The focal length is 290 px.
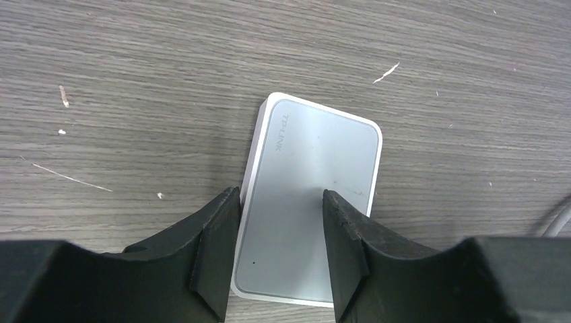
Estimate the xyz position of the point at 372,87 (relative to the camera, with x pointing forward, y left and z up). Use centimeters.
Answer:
(19.0, -5.7, 5.0)

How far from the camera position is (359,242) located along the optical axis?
0.080 m

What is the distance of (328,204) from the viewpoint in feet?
0.420

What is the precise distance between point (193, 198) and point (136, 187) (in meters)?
0.029

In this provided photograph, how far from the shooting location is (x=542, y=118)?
0.753ft

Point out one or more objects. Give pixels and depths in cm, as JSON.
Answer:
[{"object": "small white rounded-corner plastic box", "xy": [316, 149], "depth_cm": 15.2}, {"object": "grey wood-grain table", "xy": [135, 67], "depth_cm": 15.2}]

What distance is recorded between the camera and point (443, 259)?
4.1 centimetres

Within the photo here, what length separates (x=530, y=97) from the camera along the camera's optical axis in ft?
0.746

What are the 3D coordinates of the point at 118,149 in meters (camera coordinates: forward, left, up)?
(0.148, 0.086, 0.007)

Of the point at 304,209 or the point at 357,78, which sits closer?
the point at 304,209

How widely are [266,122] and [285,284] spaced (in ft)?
0.269

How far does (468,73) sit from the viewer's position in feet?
0.696

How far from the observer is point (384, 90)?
0.192m

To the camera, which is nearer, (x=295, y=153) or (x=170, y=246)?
(x=170, y=246)

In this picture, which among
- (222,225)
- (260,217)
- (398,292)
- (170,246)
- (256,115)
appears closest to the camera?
(398,292)

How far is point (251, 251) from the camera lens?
14.2 cm

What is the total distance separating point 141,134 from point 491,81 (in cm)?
24.6

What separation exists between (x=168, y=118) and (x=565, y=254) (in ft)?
0.520
